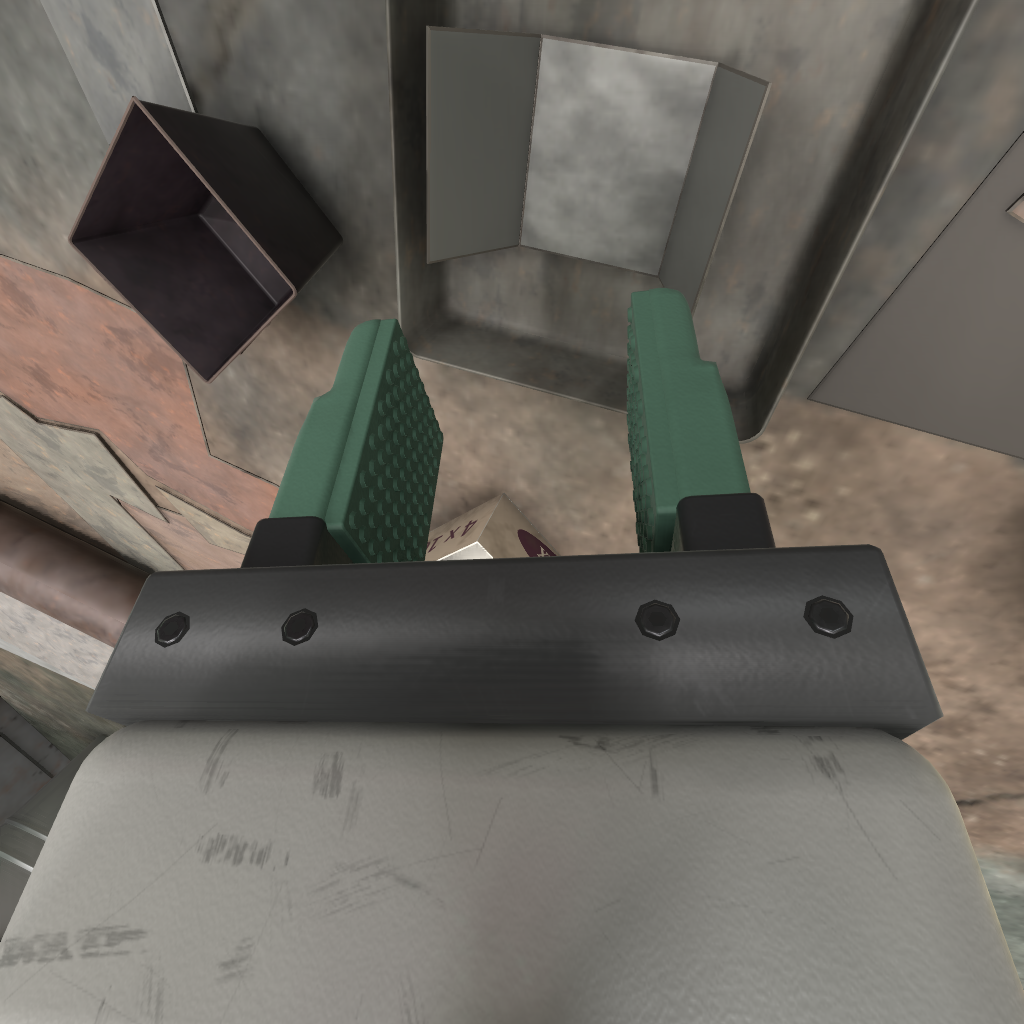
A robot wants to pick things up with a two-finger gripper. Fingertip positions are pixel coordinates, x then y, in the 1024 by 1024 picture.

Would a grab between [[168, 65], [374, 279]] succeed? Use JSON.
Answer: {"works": true}

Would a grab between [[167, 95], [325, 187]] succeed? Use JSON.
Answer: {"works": false, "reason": "slips"}

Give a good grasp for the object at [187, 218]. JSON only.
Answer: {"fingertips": [[160, 93], [328, 324]]}

